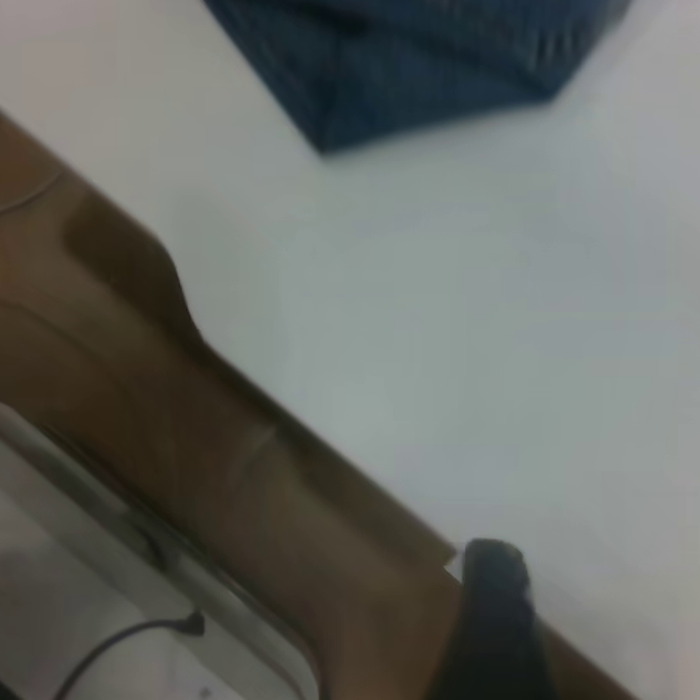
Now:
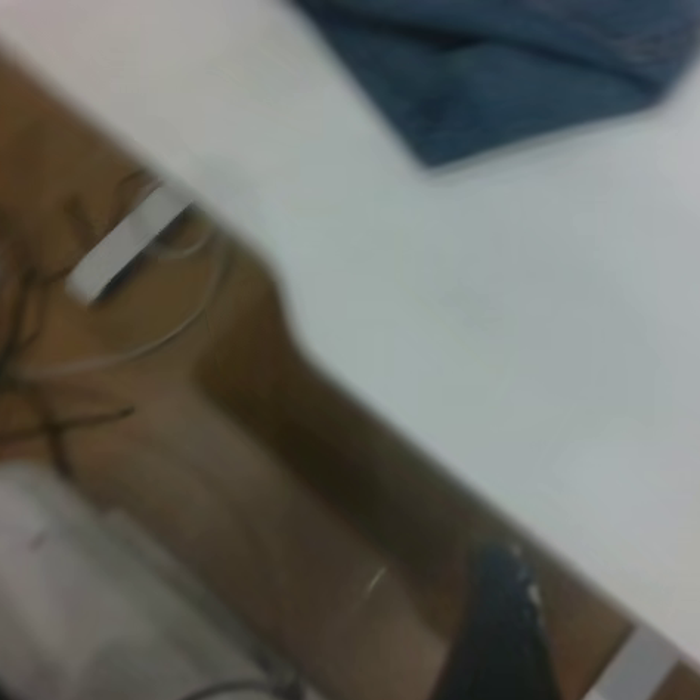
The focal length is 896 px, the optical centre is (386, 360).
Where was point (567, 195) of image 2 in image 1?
[456, 192]
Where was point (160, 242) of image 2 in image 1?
hidden
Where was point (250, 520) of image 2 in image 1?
[124, 391]
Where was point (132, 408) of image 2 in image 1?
out of view
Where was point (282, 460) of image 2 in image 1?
[157, 331]
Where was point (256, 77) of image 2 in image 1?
[137, 33]
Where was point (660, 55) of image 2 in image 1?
[553, 51]
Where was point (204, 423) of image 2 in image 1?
[72, 291]
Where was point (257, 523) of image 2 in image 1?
[132, 394]
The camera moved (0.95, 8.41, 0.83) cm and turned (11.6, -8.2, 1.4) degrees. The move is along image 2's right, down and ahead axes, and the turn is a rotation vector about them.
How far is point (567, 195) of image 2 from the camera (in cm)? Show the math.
In image 1: (456, 192)
Lens distortion: small
Without the rotation = (456, 192) rotated by (-11.6, 8.2, -1.4) degrees = (583, 371)
Shift in y = 371 - 195 = 176 px
Pixels from centre = 371 - 360 = 11 px
Depth = (focal length * move down - pixels from centre * move ahead) / shift = (896 * 8.41 - 11 * 0.83) / 176 = (7535.36 - 9.13) / 176 = 7526.23 / 176 = 42.8 cm
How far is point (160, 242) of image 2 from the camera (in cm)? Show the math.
In image 1: hidden, so can't triangulate
Depth by eye: about 143.7 cm
